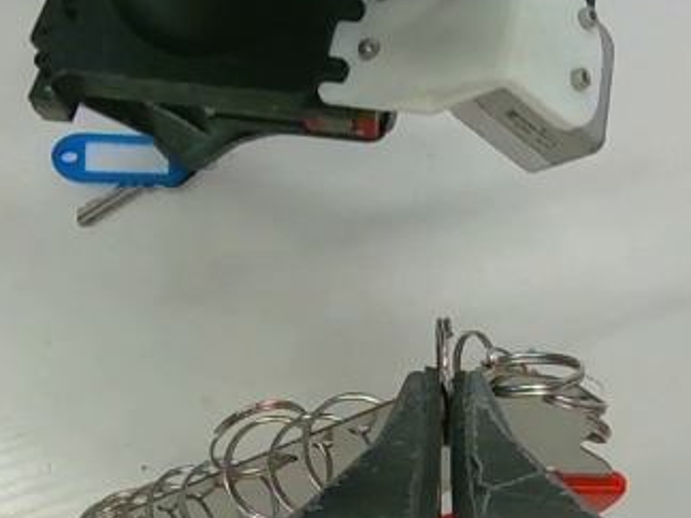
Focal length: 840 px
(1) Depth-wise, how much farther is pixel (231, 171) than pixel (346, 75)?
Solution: 5.4 in
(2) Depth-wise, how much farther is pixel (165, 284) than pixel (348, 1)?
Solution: 3.9 in
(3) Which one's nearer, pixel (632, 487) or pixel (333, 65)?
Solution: pixel (333, 65)
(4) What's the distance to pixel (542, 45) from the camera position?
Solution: 7.7 in
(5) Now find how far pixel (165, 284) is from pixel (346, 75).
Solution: 5.3 in
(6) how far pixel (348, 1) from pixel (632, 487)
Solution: 8.6 in
